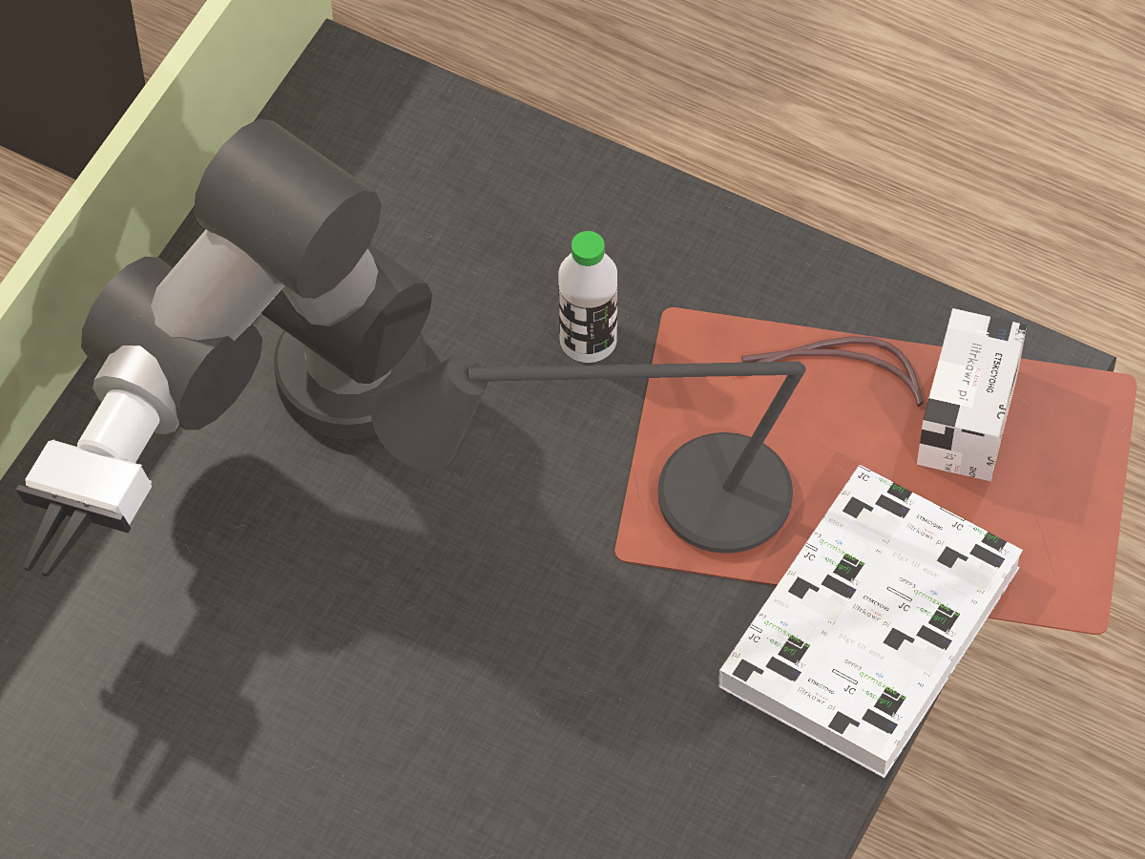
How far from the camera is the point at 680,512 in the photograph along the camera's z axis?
3.422 metres

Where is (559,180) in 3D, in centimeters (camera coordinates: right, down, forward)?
(-1.3, -24.2, 363.9)

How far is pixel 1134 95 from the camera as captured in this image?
4.601m

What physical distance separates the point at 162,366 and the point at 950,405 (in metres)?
0.717

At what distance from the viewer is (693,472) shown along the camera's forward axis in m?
3.443

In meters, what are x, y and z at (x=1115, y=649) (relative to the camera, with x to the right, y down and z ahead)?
(0.611, 0.247, 4.205)

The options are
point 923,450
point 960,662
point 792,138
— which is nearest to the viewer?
point 923,450

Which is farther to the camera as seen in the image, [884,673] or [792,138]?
[792,138]

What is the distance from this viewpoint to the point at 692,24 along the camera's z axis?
466.2 cm

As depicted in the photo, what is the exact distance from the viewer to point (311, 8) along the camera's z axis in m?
3.694

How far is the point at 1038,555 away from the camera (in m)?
3.417

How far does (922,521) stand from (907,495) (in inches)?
1.16

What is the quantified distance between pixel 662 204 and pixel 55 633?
0.726m

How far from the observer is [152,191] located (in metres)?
3.515

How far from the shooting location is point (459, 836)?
3278mm

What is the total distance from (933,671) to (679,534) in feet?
0.891

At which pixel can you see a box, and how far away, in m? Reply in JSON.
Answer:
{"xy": [971, 394], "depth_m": 3.411}

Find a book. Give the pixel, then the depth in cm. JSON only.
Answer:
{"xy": [870, 620], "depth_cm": 334.5}

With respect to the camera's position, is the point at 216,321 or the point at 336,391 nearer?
the point at 216,321
